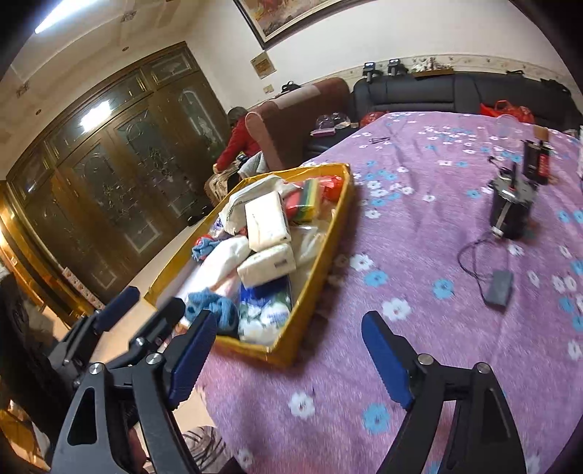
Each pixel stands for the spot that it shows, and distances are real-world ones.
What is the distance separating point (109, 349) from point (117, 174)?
212.8 centimetres

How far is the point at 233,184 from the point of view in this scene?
2.045 meters

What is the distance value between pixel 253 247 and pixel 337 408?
19.1cm

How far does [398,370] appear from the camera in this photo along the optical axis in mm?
69

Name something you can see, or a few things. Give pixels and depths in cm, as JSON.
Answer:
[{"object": "sponge", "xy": [304, 204], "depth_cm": 26.9}]

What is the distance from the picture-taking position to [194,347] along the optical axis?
0.281 feet

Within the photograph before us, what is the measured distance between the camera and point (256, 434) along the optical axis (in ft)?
0.447

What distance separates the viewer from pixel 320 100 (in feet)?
4.592

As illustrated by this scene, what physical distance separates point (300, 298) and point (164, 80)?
3.577 metres

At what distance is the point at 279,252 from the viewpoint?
0.670 ft

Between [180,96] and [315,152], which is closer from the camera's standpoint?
[315,152]

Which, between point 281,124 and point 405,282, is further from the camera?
point 281,124

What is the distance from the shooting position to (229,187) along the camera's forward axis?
6.760 feet

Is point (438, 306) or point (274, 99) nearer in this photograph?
point (438, 306)

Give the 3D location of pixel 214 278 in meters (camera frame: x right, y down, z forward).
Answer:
(-0.085, 0.031, 0.250)

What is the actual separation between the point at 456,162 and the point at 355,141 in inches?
11.10

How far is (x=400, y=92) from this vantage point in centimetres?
108.3

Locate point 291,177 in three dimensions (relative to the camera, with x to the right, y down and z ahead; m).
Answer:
(0.008, -0.139, 0.404)
